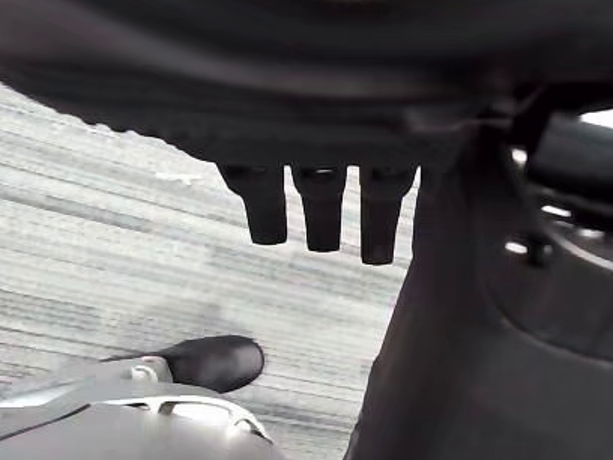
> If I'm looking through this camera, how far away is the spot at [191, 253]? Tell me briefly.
Estimated at 628 mm.
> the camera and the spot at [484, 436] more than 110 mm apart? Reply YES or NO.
NO
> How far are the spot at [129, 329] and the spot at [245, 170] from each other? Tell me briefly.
520 mm
